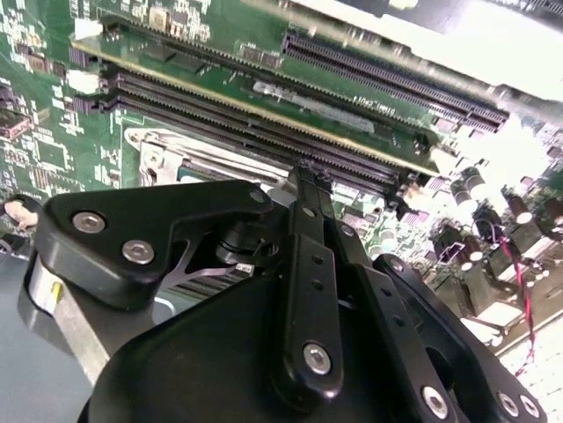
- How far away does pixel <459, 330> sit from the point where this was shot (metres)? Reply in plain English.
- It's roughly 0.10 m from the lens.
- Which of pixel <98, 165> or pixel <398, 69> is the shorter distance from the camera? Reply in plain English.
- It's pixel <398, 69>.
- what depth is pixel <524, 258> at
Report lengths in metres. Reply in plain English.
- The depth is 0.16 m.
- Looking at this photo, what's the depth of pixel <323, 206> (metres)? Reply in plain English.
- Close to 0.14 m.
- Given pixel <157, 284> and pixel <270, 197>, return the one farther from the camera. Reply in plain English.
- Pixel <270, 197> is farther.
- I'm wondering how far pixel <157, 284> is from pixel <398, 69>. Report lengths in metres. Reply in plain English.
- About 0.11 m apart.
